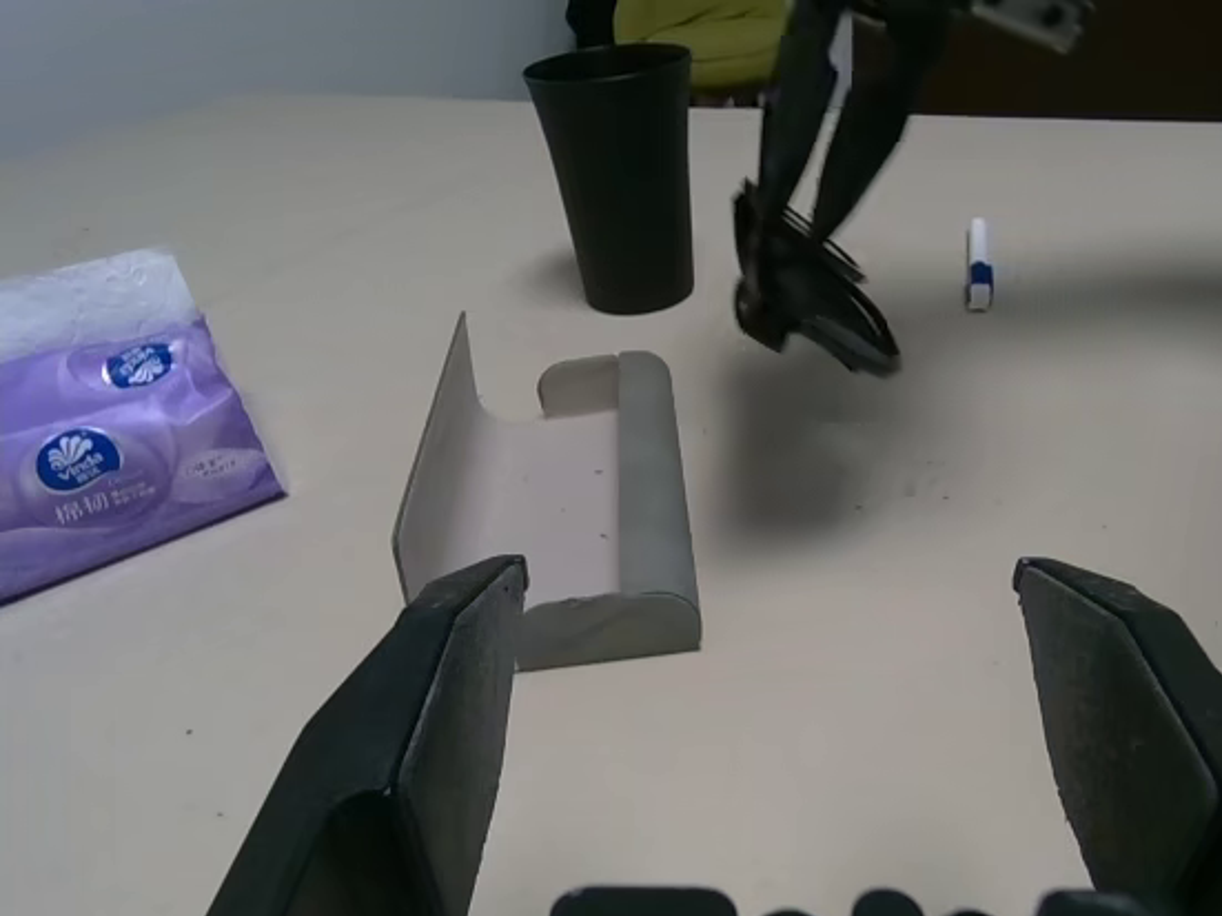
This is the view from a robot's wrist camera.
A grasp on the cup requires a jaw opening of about 6.4 centimetres.
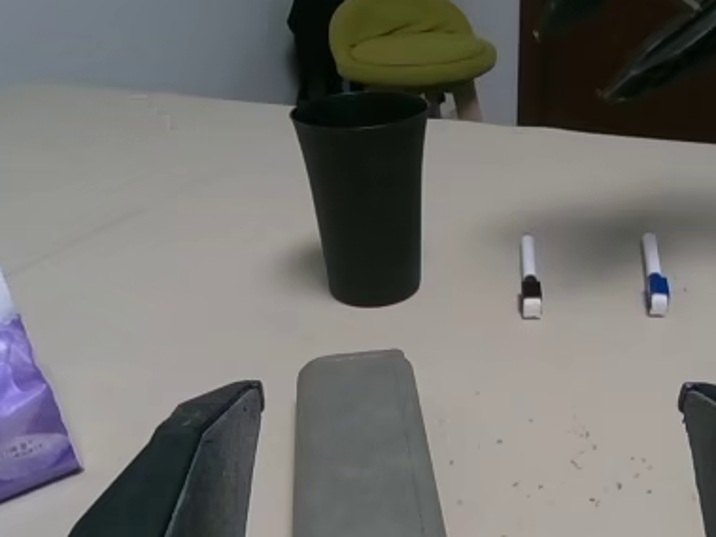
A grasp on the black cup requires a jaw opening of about 6.3 centimetres.
